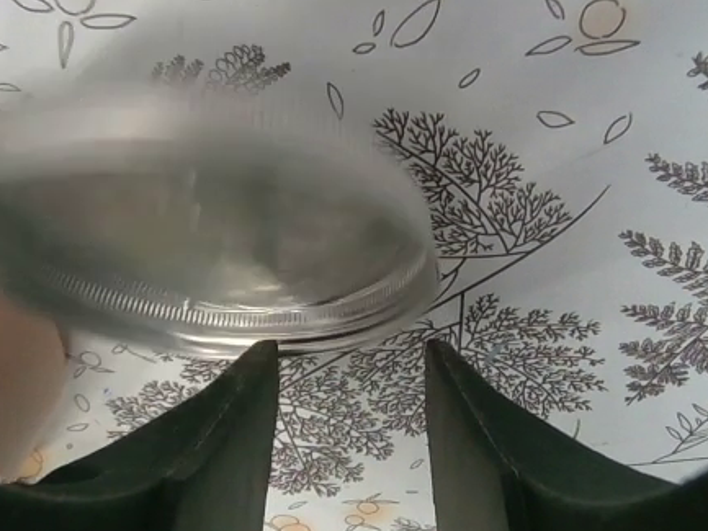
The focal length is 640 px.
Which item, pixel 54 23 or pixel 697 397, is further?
pixel 697 397

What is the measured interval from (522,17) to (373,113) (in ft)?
0.105

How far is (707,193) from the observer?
0.129m

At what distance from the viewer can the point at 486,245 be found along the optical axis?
141 millimetres

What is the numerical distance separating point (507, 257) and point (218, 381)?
0.068 metres

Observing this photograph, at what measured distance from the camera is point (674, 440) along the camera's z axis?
0.173m

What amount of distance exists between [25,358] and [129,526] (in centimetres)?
10.9

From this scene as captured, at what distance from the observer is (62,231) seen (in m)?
0.139

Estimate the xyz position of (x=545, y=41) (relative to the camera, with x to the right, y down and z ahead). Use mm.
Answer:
(34, -40, 114)

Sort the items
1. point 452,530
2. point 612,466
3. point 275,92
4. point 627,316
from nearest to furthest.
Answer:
point 612,466 → point 452,530 → point 275,92 → point 627,316

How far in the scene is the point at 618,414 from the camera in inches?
6.64

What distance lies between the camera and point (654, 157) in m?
0.125

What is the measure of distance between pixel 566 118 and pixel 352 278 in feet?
0.182

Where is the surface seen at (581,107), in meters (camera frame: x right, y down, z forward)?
(0.043, -0.030, 0.121)

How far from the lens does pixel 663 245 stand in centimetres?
13.7

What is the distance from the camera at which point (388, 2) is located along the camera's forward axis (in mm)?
113

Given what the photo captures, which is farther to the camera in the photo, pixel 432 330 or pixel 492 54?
pixel 432 330

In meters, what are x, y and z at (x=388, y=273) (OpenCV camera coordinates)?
(0.008, 0.002, 0.143)

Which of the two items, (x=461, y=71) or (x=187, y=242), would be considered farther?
(x=187, y=242)

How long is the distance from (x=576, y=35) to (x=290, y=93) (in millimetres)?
53

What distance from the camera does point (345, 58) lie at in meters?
0.119

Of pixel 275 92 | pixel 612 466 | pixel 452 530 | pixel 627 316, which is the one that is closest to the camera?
pixel 612 466

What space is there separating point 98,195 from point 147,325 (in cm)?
3.6
